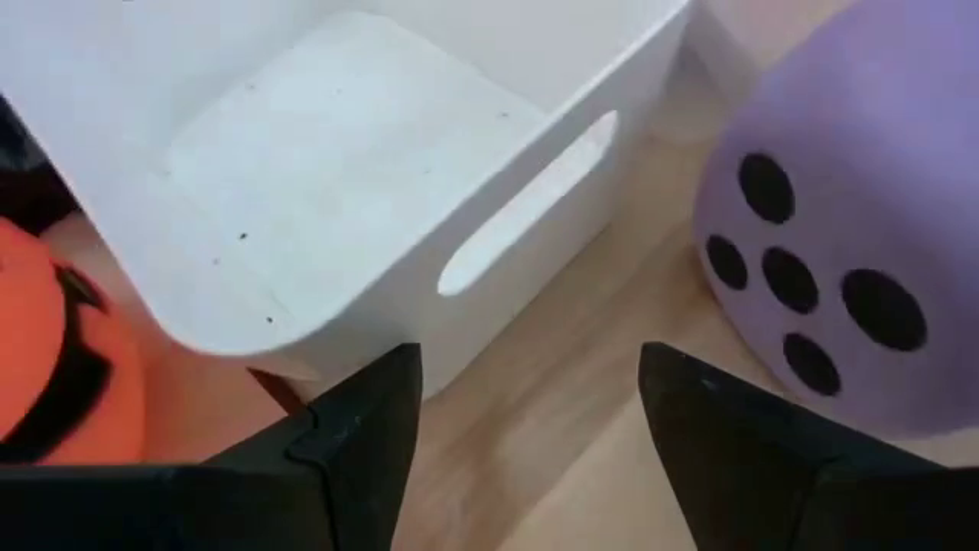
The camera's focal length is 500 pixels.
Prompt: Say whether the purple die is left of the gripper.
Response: No.

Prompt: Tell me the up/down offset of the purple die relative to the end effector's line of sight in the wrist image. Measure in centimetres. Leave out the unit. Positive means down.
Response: -3.6

